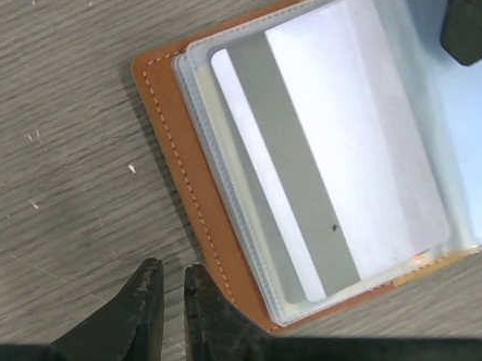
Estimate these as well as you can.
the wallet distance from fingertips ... 0.07 m.
